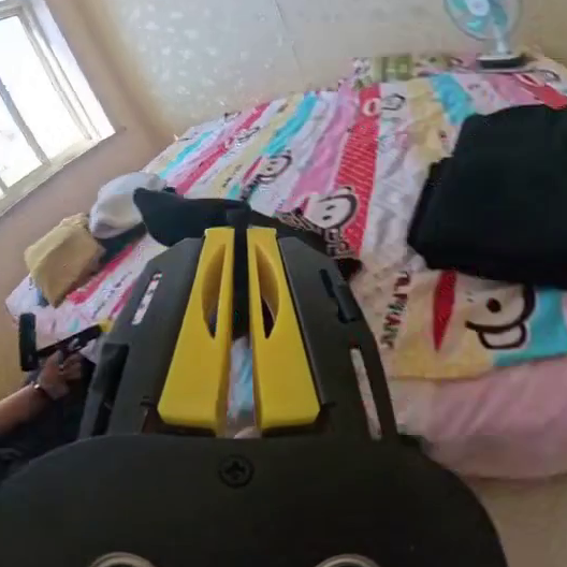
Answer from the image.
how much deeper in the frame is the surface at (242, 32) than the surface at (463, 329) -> 1.22m behind.
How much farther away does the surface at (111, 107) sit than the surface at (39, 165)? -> The surface at (111, 107) is 0.31m farther back.
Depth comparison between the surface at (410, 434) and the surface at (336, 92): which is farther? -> I'd go with the surface at (336, 92).
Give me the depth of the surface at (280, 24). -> Somewhere near 1.53m.
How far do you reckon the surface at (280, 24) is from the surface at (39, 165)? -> Around 2.16m, point to point.
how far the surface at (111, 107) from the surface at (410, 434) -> About 2.94m apart.
